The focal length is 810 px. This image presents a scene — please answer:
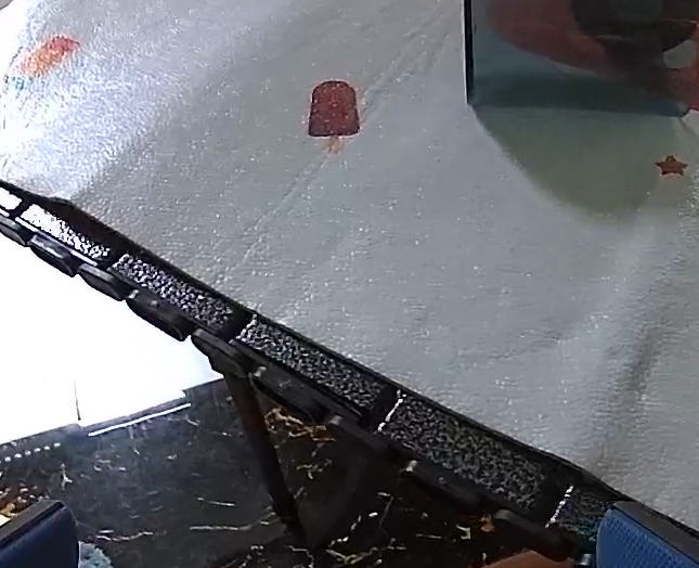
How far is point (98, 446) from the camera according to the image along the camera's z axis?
0.831 meters

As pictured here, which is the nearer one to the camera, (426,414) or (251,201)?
(426,414)

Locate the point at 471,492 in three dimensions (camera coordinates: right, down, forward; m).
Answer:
(0.036, 0.061, 0.233)

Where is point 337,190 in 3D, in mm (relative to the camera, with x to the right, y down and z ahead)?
(-5, -36, 309)

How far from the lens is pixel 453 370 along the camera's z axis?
0.839ft

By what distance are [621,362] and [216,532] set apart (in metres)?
0.588

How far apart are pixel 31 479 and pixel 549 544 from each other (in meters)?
0.725

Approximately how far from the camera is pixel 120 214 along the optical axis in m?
0.310

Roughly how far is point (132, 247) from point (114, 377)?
0.621 m

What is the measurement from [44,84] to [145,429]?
53.2 cm

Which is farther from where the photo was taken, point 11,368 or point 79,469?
point 11,368

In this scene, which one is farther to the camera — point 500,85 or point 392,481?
point 392,481

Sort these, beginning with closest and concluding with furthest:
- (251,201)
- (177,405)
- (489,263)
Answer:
(489,263) → (251,201) → (177,405)

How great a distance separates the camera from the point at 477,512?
232 mm

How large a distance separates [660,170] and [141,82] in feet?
0.766

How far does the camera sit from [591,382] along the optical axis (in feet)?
0.813

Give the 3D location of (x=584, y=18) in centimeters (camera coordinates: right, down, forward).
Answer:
(8.8, -10.0, 28.6)

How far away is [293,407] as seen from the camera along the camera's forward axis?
0.259 m

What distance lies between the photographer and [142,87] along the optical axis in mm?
362

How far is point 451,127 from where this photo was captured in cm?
32.6

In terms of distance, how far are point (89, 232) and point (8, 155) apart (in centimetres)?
7.3

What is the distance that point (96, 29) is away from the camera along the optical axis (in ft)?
1.312

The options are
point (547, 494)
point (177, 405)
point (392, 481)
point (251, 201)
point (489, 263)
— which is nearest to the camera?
point (547, 494)
